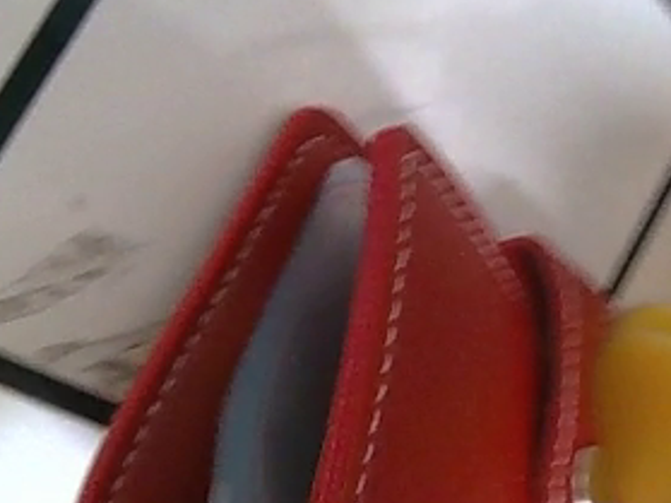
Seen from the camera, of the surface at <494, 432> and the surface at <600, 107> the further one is the surface at <600, 107>.
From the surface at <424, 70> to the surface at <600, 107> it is 3.5cm.
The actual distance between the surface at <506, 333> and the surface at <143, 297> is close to 4.6cm.
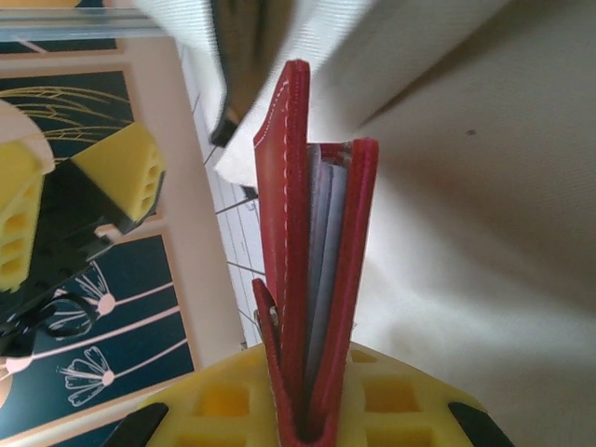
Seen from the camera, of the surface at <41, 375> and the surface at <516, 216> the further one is the surface at <41, 375>.
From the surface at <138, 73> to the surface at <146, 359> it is 60.0cm.
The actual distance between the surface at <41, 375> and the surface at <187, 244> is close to 35.6cm.
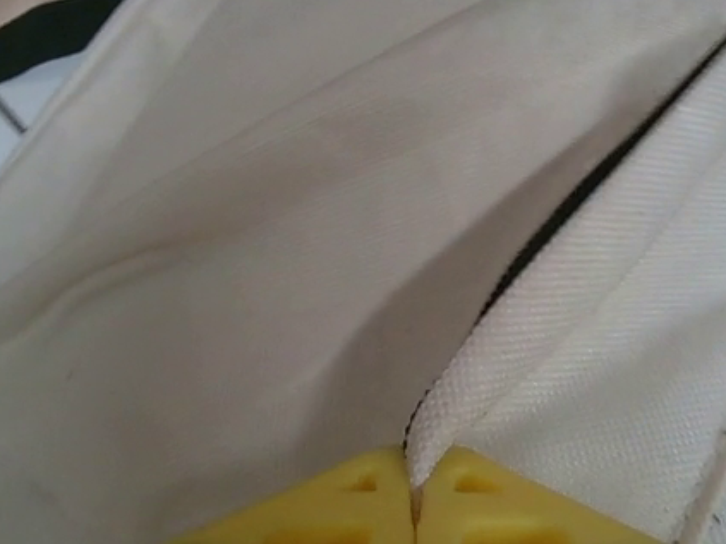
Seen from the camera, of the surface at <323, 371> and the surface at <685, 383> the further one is the surface at <323, 371>.
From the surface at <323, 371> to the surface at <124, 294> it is 7.5cm.
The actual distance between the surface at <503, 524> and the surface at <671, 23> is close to 16.5cm.
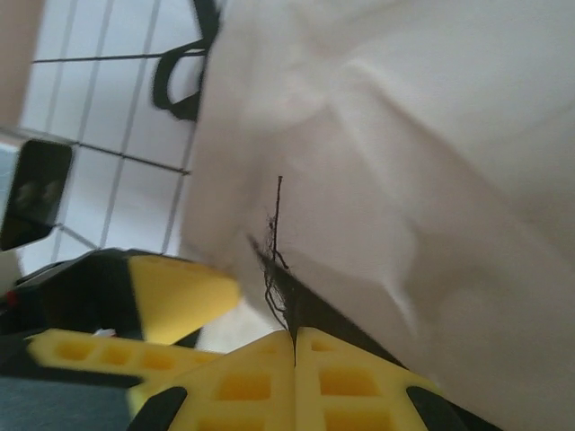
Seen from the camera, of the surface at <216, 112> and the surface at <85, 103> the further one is the surface at <85, 103>.
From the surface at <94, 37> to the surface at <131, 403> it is 45.7cm.
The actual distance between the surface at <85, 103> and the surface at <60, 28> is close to 15.6cm.
